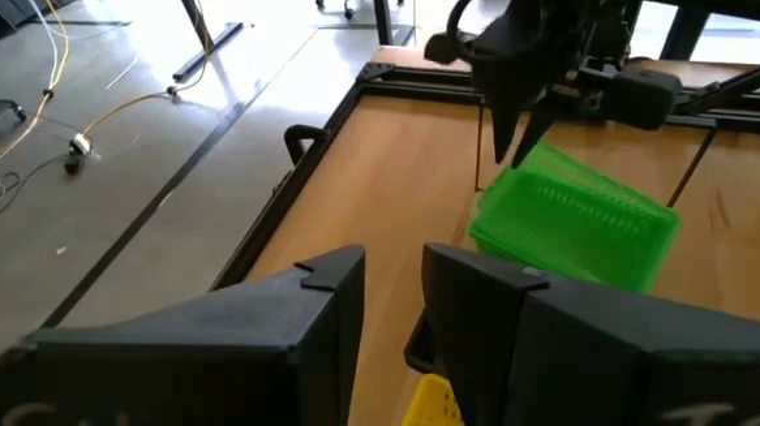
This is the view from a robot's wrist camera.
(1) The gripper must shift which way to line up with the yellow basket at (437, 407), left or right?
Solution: Right
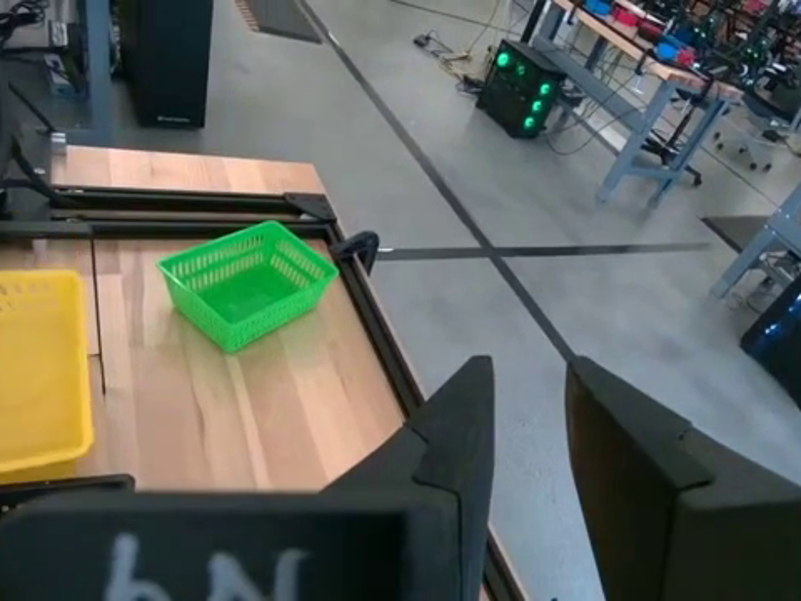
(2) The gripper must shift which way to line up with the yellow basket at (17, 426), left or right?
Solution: Left
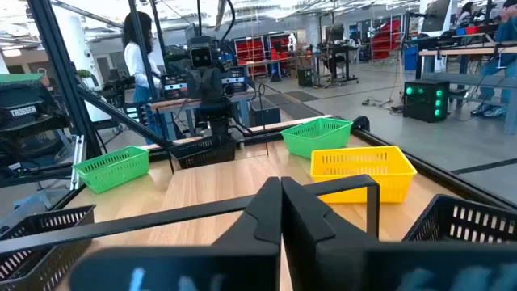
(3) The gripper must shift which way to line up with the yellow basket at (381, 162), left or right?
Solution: Right
